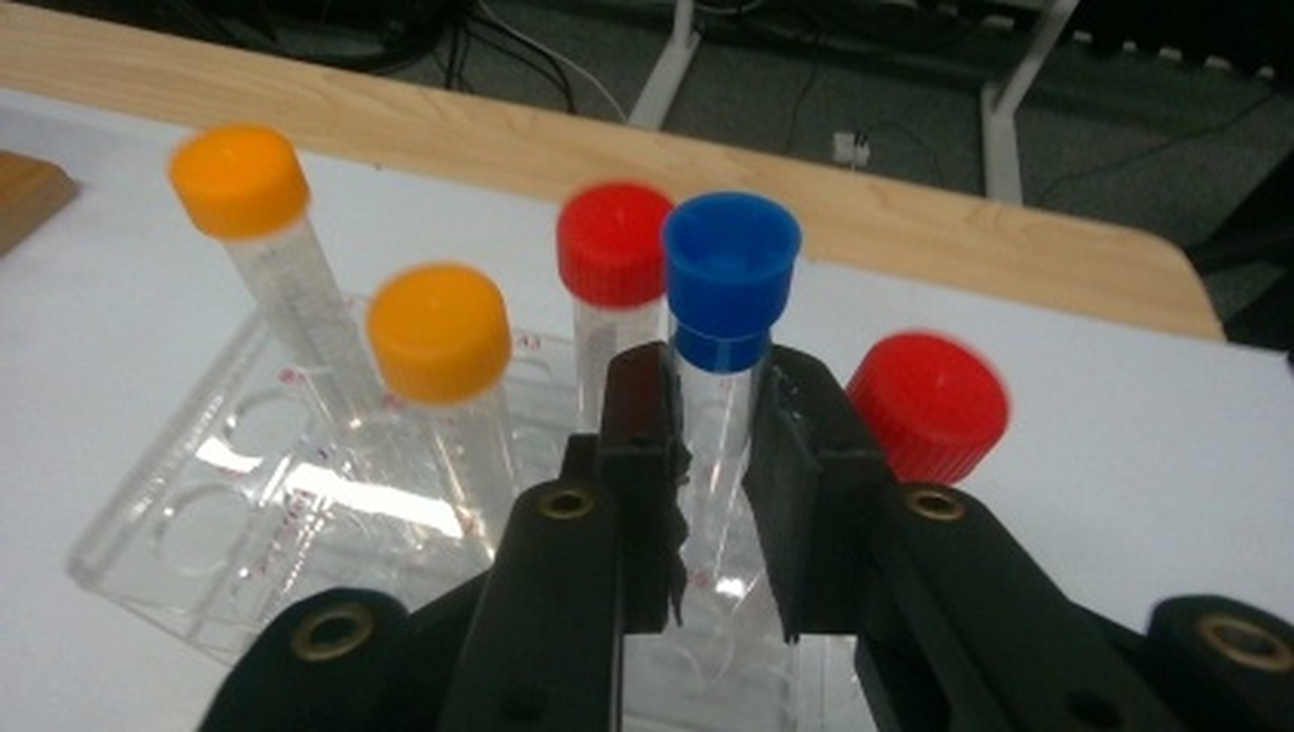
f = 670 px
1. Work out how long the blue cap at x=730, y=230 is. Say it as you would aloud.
two centimetres
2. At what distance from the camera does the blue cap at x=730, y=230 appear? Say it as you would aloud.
seven centimetres
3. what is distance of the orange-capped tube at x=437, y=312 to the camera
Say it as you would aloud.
ten centimetres
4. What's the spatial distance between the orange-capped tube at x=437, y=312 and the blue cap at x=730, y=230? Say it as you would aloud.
five centimetres
